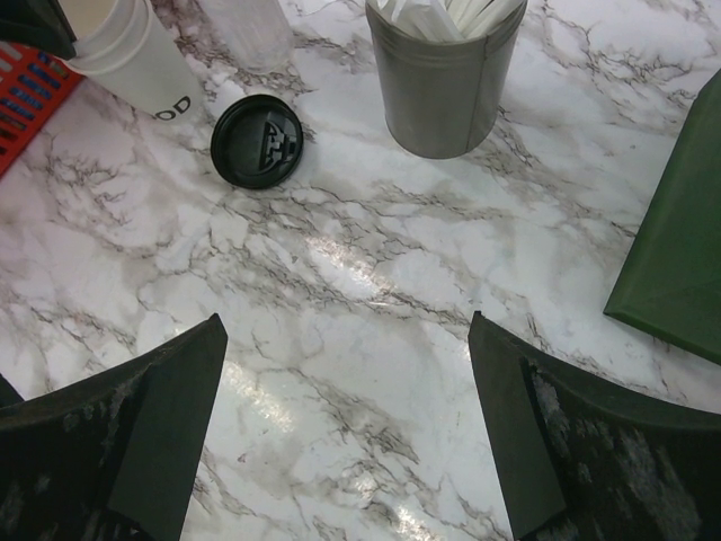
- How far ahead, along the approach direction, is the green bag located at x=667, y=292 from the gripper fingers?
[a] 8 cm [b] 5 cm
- a
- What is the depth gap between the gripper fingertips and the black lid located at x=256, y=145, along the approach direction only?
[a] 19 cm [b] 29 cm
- b
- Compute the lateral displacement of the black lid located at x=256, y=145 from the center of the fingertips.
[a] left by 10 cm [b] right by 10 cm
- a
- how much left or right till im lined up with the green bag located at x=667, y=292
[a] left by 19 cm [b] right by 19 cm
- b
